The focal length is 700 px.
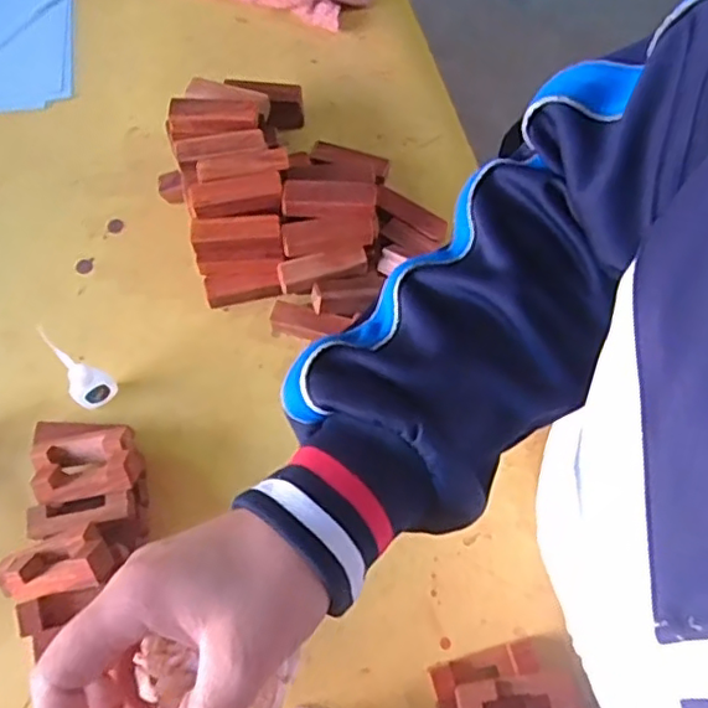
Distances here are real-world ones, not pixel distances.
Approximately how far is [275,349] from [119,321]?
14.5 cm

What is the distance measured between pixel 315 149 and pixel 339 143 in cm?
4.3

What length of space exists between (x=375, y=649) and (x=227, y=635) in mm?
328

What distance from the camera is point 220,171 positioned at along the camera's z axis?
586mm

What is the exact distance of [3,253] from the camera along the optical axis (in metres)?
0.658

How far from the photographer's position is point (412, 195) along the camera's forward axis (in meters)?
0.658

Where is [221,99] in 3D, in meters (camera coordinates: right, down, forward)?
(-0.120, -0.230, 0.618)

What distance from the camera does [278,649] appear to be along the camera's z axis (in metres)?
0.248

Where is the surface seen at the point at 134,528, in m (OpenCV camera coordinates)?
(-0.177, 0.141, 0.570)

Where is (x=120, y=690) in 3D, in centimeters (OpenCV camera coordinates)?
(-8.8, 12.6, 27.0)

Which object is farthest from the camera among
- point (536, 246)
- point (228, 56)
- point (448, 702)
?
point (228, 56)

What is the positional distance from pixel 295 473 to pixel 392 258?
375 millimetres

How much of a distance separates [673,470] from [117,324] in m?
0.515

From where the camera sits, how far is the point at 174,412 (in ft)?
1.965

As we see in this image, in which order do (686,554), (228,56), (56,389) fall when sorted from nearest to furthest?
(686,554) < (56,389) < (228,56)

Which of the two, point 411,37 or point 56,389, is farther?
point 411,37

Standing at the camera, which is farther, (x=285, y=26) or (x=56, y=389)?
(x=285, y=26)

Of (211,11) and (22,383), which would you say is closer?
(22,383)

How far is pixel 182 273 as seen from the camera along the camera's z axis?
0.642m

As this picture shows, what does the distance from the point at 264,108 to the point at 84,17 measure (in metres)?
0.274

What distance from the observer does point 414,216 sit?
648 mm

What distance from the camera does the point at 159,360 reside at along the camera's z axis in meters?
0.616

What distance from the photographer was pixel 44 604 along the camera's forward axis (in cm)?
49.3
